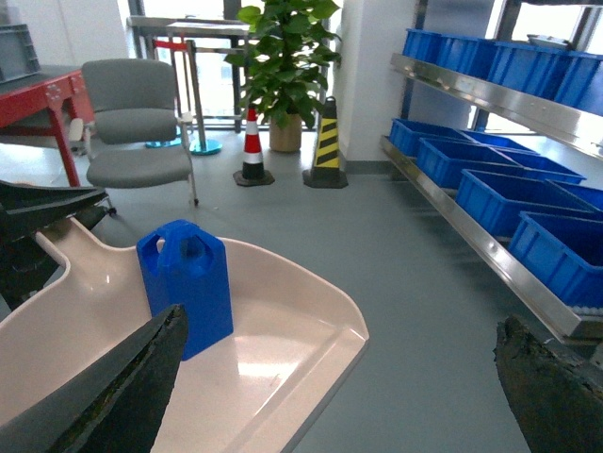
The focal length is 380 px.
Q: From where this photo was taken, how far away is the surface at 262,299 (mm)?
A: Close to 318mm.
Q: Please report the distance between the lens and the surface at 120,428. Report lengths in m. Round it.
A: Close to 0.07m.
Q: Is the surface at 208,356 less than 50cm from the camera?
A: Yes
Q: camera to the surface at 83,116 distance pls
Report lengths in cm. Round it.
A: Estimated at 214cm.
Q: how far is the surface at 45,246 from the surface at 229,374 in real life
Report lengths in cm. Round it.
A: 16cm
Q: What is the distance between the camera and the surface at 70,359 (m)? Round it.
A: I'd estimate 0.25m.
